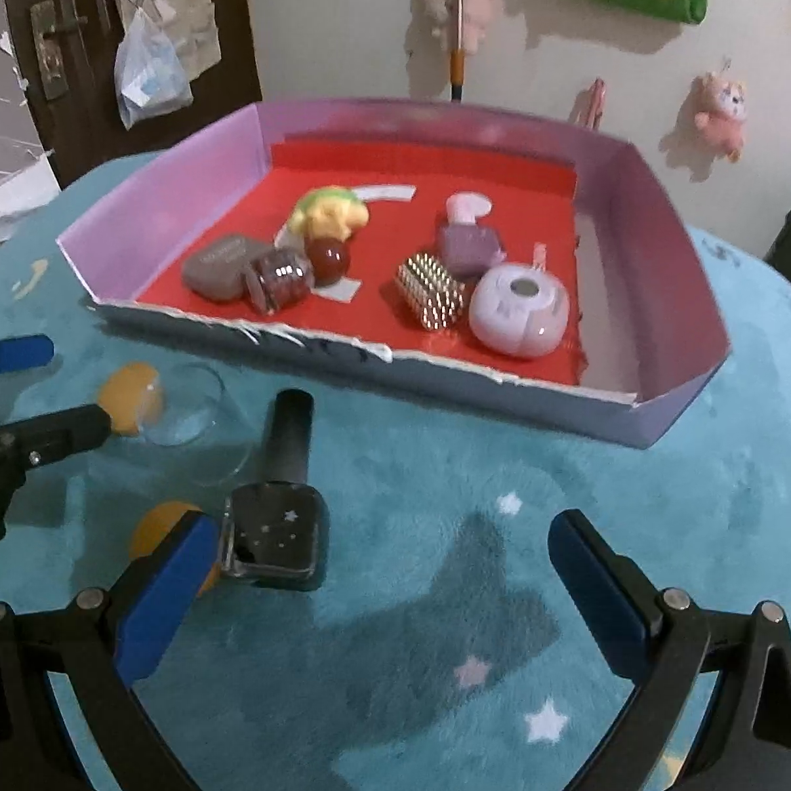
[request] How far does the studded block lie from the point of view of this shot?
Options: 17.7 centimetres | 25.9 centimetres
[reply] 17.7 centimetres
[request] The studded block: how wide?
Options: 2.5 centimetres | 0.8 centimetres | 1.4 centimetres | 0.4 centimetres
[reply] 2.5 centimetres
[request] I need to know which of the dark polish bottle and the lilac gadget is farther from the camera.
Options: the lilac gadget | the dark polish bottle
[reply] the lilac gadget
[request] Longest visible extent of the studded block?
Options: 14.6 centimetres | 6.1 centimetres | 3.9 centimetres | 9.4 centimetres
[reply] 3.9 centimetres
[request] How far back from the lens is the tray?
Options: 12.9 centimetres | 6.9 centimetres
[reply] 12.9 centimetres
